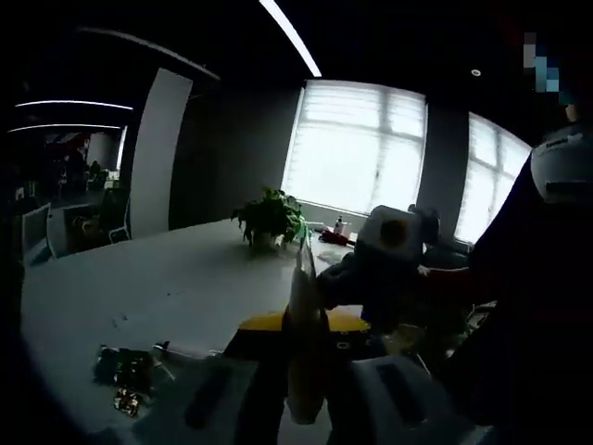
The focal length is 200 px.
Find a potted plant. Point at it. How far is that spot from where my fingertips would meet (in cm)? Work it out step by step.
Where the fingertips would meet: at (296, 298), depth: about 12.4 cm
Potted plant: at (274, 217), depth: about 105.3 cm
Ahead = object depth - fingertip depth = 105.3 - 12.4 = 92.9 cm
Right of the fingertips: about -13.7 cm
Down from the fingertips: about -7.9 cm
Total distance = sqrt(ahead^2 + right^2 + down^2) = sqrt(92.9^2 + (-13.7)^2 + (-7.9)^2) = 94.2 cm
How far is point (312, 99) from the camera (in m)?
2.406
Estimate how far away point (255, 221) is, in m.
1.048
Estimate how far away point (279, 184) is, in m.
2.653
